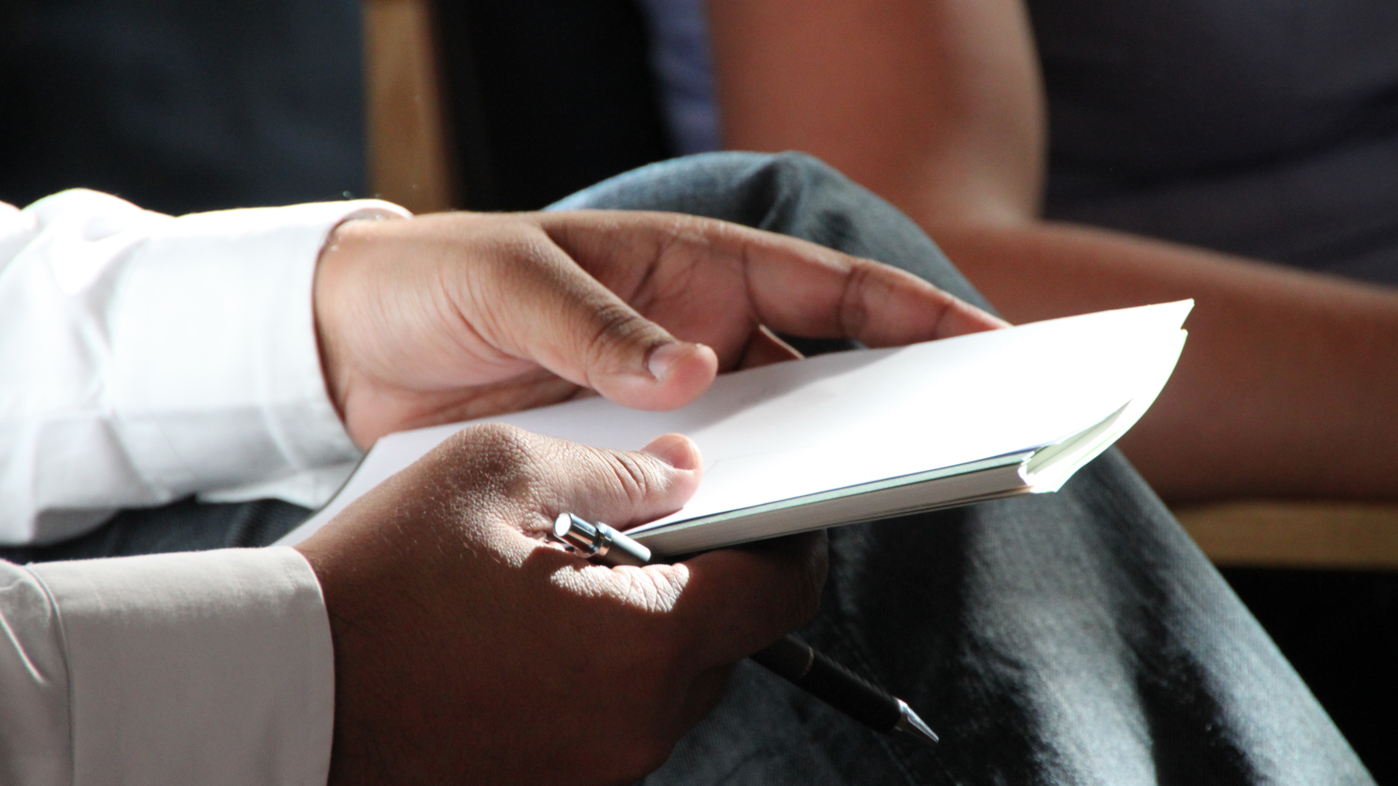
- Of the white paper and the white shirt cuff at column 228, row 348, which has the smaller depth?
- the white paper
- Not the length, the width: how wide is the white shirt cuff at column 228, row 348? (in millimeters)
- 63 millimeters
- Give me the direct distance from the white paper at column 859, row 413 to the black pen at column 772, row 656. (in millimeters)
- 59 millimeters
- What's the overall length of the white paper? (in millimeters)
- 208 millimeters
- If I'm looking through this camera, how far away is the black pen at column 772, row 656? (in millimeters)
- 283 millimeters
